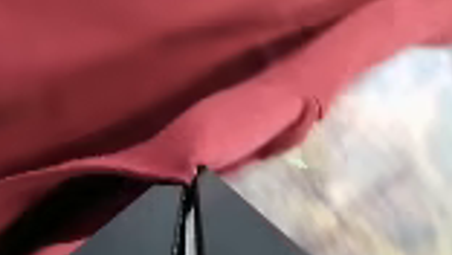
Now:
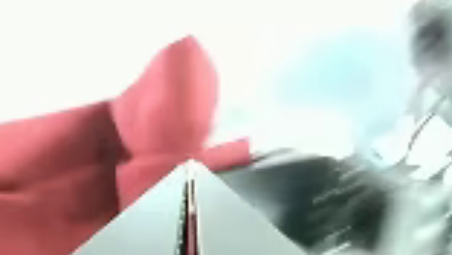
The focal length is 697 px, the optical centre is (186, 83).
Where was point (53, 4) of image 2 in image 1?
out of view
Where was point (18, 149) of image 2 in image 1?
out of view
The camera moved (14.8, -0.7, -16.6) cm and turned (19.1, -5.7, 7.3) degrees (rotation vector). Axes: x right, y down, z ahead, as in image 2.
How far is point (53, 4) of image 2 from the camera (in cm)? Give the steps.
Match in image 1: out of view, so can't triangulate
Depth ≈ 66.3 cm
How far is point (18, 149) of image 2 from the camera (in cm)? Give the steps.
Match in image 1: out of view, so can't triangulate
Depth ≈ 57.3 cm
